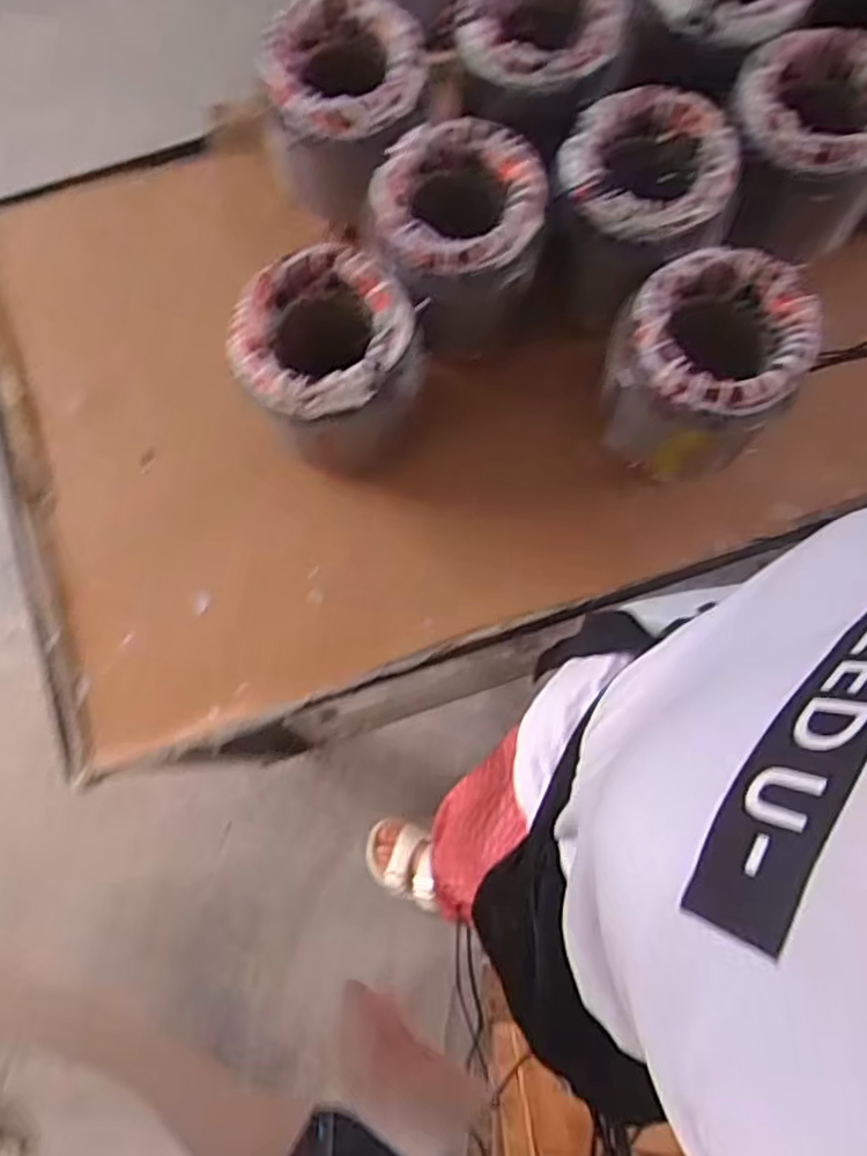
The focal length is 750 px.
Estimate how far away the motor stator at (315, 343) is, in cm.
64.3
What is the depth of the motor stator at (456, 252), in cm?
65.8
